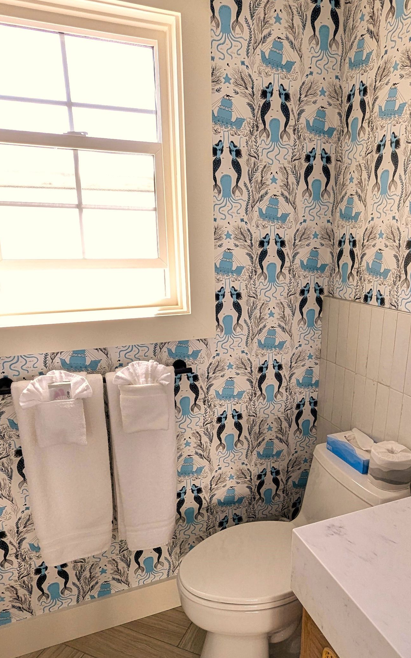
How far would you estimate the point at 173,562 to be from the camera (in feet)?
5.75

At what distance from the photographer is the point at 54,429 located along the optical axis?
135 cm

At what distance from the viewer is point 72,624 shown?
167 centimetres

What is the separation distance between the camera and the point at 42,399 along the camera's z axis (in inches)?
52.9

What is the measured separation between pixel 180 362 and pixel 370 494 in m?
0.74

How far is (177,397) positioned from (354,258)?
0.80 m

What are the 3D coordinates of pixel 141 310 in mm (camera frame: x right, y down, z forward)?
(-210, -64, 1524)

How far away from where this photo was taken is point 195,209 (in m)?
1.45

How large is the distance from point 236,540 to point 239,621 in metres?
0.27

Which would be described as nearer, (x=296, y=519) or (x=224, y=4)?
(x=224, y=4)

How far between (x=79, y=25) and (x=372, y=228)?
3.57 ft

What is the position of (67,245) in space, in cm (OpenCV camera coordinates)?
(-44, -27, 146)

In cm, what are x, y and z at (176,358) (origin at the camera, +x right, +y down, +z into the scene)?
(-10, 10, 155)

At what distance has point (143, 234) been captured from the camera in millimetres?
1516

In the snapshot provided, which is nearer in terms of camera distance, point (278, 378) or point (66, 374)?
point (66, 374)

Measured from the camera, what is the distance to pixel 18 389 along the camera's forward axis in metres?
1.35

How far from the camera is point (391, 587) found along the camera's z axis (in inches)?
30.0

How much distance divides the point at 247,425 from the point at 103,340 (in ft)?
2.13

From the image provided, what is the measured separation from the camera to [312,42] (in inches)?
56.8

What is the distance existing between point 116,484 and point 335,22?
5.72 feet

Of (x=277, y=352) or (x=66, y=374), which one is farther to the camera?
(x=277, y=352)
